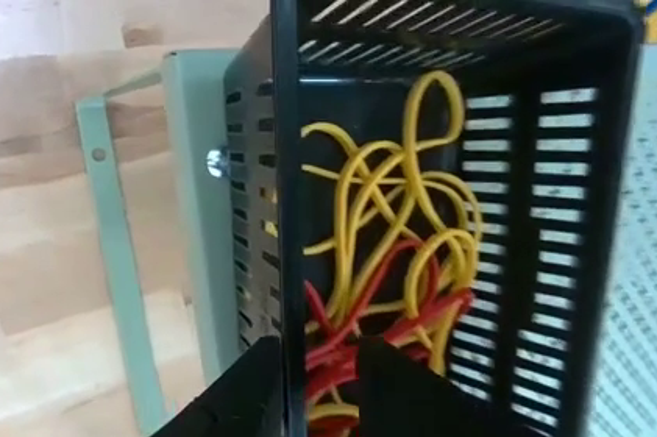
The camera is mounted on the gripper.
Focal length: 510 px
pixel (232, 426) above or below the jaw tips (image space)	below
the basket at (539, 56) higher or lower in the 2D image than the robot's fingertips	higher
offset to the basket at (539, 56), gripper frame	3 in right, then 3 in up, then 3 in forward
